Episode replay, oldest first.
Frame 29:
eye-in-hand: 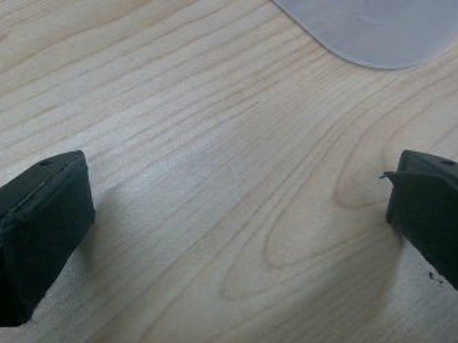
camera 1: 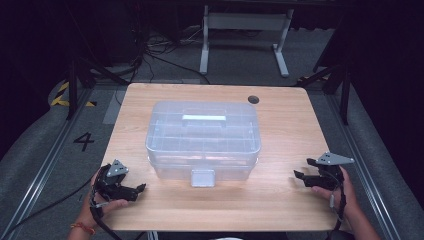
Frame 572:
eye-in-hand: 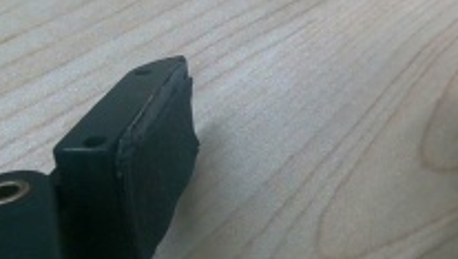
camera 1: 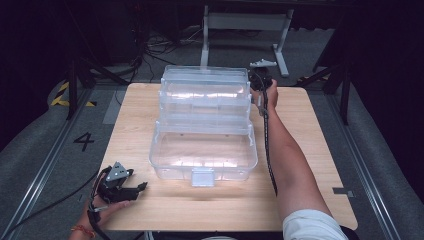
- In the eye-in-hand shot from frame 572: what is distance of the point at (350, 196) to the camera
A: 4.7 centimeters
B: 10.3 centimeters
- B
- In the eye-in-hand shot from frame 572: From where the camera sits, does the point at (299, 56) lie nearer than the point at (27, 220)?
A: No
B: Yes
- A
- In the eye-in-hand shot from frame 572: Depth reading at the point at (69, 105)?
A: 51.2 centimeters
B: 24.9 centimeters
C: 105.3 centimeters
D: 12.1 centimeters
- D
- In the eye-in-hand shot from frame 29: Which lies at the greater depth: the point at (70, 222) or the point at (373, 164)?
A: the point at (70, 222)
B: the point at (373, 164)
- B
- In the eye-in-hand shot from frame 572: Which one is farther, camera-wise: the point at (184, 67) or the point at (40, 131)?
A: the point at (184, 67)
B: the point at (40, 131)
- B
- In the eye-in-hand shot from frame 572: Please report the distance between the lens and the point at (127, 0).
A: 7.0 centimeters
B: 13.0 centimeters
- B
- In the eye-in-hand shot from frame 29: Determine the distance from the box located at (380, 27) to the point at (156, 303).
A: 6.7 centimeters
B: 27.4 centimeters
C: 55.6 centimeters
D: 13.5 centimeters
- D
